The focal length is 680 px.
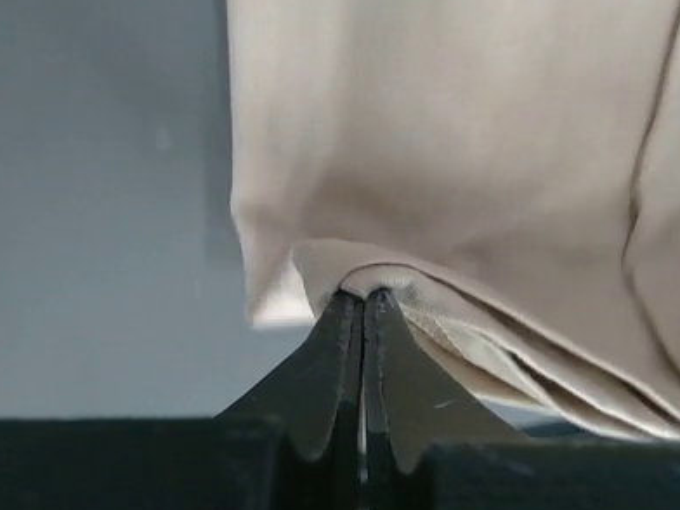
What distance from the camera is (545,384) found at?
19.2cm

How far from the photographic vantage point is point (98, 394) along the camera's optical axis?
0.740 ft

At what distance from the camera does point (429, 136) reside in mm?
187

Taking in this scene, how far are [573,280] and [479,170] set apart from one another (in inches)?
2.14

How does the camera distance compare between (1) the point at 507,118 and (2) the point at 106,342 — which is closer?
(1) the point at 507,118

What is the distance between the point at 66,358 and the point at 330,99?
0.381ft

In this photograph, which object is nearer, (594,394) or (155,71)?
(155,71)

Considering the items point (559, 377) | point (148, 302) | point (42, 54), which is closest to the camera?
point (42, 54)

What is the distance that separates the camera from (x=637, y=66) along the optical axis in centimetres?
19.0

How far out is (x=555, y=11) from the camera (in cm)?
17.5

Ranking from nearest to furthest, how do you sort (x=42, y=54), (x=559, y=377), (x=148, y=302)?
(x=42, y=54)
(x=559, y=377)
(x=148, y=302)

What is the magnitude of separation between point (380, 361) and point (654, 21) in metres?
0.14

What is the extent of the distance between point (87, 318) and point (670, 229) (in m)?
0.19

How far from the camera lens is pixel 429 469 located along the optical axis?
0.04 metres

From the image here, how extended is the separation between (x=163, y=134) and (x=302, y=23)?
0.152 ft

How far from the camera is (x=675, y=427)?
0.20 meters

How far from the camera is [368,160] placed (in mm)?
187

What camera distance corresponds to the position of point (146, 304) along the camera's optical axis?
208mm

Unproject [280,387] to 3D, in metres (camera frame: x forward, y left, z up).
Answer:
(0.092, 0.008, -0.018)

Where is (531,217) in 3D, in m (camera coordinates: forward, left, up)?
(0.211, -0.060, 0.012)

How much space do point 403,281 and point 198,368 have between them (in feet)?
0.34

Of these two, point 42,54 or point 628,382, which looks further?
point 628,382

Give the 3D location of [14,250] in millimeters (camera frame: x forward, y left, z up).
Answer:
(187, 89, 1)
